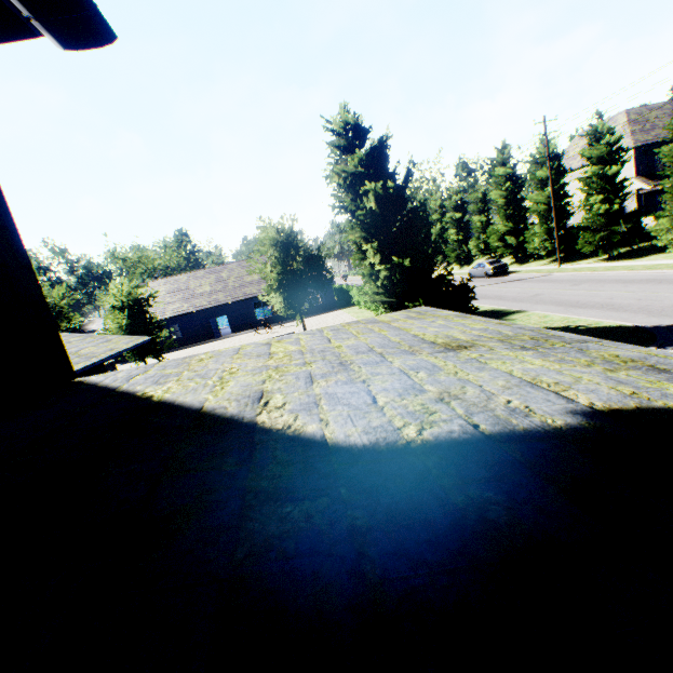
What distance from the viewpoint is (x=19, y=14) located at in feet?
9.09

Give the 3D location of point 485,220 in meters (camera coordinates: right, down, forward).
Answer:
(17.89, -13.93, 41.64)

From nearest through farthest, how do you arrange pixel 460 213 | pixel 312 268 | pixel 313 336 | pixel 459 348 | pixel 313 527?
pixel 313 527
pixel 459 348
pixel 313 336
pixel 312 268
pixel 460 213

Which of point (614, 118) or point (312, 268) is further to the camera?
point (614, 118)

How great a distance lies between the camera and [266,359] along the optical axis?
3484 mm

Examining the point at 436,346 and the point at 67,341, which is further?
the point at 67,341

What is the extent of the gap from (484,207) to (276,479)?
47.1m

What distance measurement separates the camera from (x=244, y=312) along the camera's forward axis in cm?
3797

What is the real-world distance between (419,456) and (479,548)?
52 centimetres

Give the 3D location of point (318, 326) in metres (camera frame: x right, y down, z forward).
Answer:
(-1.58, -0.83, 29.06)

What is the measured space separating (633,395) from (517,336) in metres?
2.15

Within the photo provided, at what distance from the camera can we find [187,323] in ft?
122

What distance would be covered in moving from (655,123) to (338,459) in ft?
155

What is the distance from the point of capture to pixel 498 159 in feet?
117

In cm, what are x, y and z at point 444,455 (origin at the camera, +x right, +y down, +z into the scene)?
(47, 52, 150)

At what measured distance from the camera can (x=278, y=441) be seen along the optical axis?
5.53 ft

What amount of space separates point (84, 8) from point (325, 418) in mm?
3818

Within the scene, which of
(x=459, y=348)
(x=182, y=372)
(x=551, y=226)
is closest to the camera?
(x=182, y=372)

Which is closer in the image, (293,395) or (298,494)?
(298,494)

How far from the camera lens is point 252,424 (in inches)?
74.9

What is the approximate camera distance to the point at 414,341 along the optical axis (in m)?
4.10

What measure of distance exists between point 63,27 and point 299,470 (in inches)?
162

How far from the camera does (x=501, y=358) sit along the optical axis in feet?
10.4
